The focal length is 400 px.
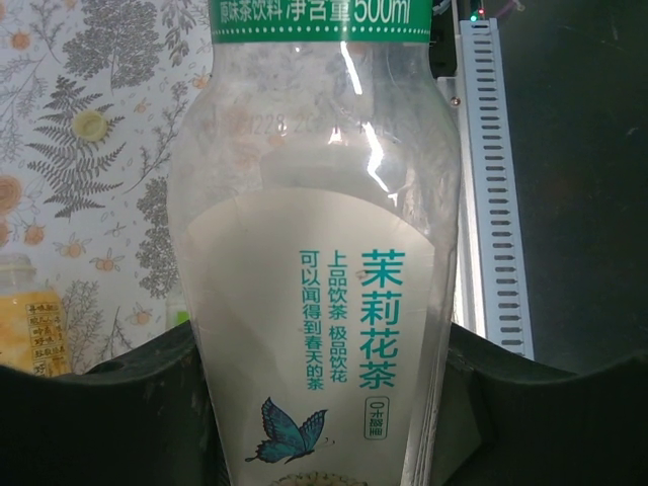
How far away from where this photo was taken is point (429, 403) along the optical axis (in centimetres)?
8.0

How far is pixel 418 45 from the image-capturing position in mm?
69

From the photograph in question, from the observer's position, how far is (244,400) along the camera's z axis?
0.262ft

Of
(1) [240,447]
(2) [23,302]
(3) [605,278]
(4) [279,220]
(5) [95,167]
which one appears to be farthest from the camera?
(5) [95,167]

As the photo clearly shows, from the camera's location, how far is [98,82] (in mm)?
412

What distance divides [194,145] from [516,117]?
411 mm

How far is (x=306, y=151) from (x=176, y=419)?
0.053 metres

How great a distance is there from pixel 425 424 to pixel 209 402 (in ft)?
0.156

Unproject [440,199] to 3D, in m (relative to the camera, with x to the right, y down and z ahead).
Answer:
(0.021, -0.008, 0.068)

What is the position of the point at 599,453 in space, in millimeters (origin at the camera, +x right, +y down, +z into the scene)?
(30, 22, 42)

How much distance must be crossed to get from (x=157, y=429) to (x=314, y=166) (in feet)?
0.164

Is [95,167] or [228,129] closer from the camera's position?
[228,129]

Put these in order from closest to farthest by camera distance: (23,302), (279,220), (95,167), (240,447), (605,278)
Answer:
(279,220) → (240,447) → (23,302) → (605,278) → (95,167)

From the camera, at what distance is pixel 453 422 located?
7.8 centimetres

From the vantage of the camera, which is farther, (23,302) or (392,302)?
(23,302)

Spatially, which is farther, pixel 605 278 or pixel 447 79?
pixel 447 79

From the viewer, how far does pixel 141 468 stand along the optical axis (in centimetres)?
6.0

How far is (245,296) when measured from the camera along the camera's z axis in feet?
0.230

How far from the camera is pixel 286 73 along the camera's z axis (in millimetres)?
64

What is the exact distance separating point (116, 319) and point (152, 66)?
263 mm

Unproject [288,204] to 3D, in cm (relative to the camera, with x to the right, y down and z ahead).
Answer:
(-0.5, -0.6, 6.3)

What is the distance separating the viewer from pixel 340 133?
6.4 cm

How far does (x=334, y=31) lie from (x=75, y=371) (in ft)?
1.287
